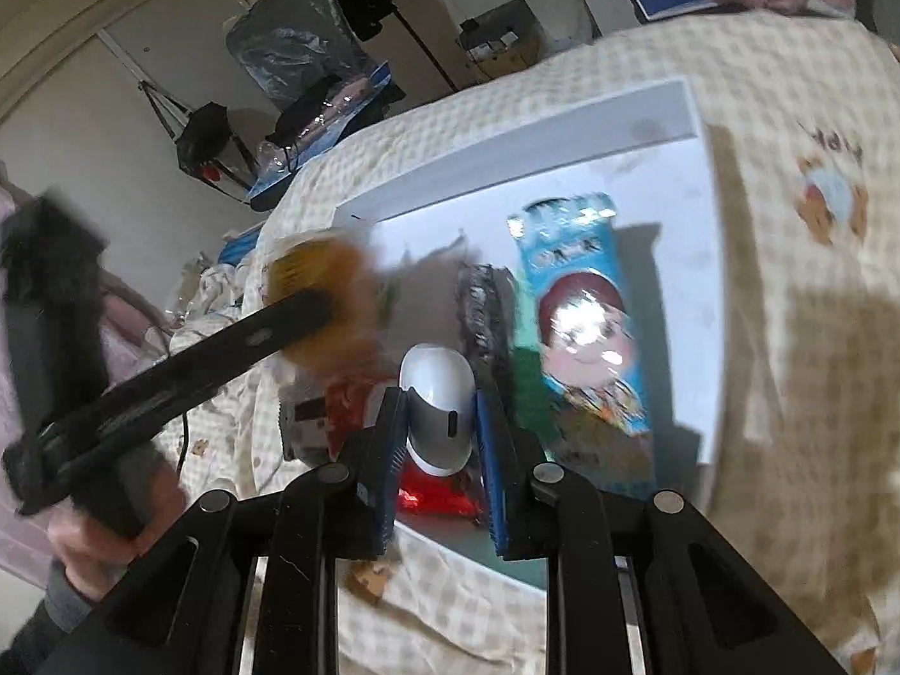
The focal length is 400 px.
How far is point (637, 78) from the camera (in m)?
0.183
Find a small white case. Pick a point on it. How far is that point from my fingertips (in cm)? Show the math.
Where the fingertips would meet: pixel (445, 405), depth: about 12.9 cm
Small white case: pixel (438, 409), depth: about 11.4 cm
Ahead = object depth - fingertip depth = 11.4 - 12.9 = -1.5 cm
Right of the fingertips: about -0.2 cm
Down from the fingertips: about -0.3 cm
Total distance = sqrt(ahead^2 + right^2 + down^2) = sqrt((-1.5)^2 + (-0.2)^2 + (-0.3)^2) = 1.5 cm
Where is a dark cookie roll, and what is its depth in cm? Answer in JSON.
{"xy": [486, 306], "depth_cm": 17.8}
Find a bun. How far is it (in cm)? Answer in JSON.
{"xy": [351, 282], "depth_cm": 18.5}
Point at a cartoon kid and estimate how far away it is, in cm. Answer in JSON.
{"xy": [585, 332], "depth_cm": 12.2}
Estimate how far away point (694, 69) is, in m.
0.163
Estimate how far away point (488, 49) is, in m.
1.302
